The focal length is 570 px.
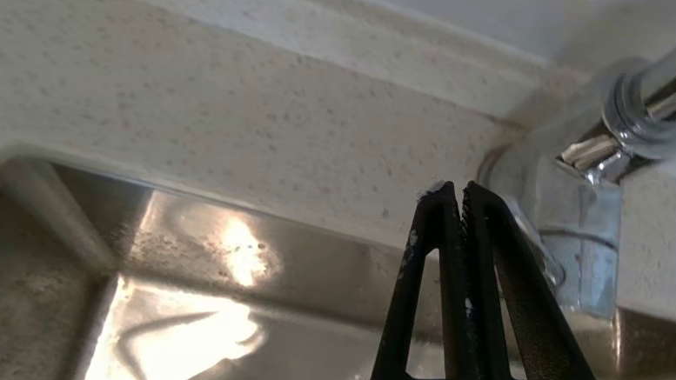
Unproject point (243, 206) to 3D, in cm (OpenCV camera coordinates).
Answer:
(-4.7, 0.9, 29.4)

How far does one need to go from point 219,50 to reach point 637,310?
28.2 centimetres

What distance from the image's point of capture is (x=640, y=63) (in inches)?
8.15

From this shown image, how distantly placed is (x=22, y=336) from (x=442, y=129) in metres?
0.285

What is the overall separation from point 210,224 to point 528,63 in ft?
0.622

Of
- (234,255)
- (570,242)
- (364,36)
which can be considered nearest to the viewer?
(570,242)

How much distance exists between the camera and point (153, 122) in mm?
293

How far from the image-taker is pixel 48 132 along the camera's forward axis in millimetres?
281

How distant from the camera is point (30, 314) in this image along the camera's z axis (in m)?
0.371

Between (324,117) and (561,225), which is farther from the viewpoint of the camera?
(324,117)

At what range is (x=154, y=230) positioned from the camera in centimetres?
35.0

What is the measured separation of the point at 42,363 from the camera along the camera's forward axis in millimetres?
412

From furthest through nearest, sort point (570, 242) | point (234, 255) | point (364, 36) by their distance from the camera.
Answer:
point (234, 255) > point (364, 36) > point (570, 242)

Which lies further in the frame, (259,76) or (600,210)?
(259,76)

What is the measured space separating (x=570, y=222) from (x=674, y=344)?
8.59 inches

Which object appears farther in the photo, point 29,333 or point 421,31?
point 29,333

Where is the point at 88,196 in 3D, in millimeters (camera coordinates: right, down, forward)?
(-130, 4, 317)

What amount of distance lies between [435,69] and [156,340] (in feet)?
1.089

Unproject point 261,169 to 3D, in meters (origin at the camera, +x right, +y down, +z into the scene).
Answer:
(-0.038, -0.010, 0.299)

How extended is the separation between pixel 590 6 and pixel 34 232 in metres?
0.306

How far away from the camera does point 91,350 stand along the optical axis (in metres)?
0.472

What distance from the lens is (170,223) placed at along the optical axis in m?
0.333

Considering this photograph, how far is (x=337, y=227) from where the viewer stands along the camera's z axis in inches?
11.83
